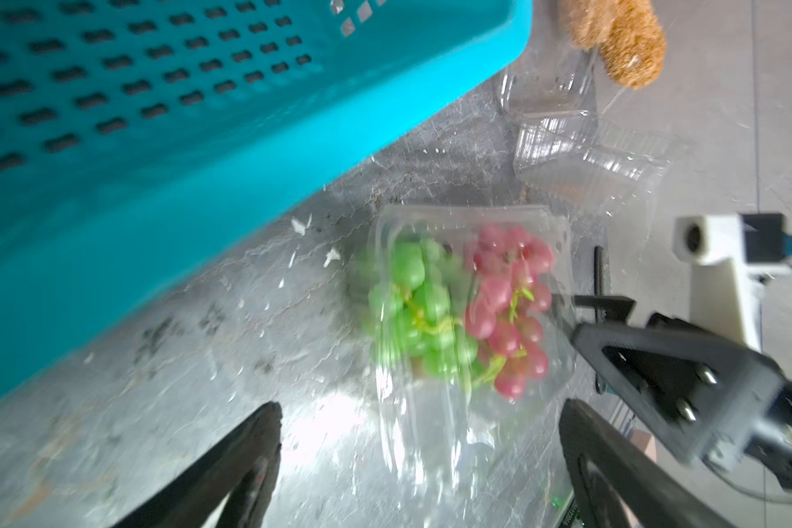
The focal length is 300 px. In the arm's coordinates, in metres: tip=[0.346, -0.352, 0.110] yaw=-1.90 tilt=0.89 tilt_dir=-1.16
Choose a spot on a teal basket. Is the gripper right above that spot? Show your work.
Teal basket: pixel (181, 115)
Spot straight below the gripper: (308, 363)
Offset right in the picture ≈ -0.060 m
Offset up in the picture ≈ 0.108 m
Picture right, in the arm's axes = (cos(yaw), sin(yaw)) = (cos(-1.90), sin(-1.90)) = (-0.323, -0.946)
Picture up, in the arm's axes = (-sin(yaw), cos(yaw)) = (0.946, -0.323)
Move = offset right × picture right + offset up × picture up = -0.060 × (-0.323, -0.946) + 0.108 × (0.946, -0.323) = (0.122, 0.022) m
New position = tip + move = (0.346, -0.352) + (0.122, 0.022) = (0.468, -0.330) m
Length of the move = √(0.122² + 0.022²) = 0.124 m
Lined up (within 0.02 m)? 0.124 ≥ 0.02, so no
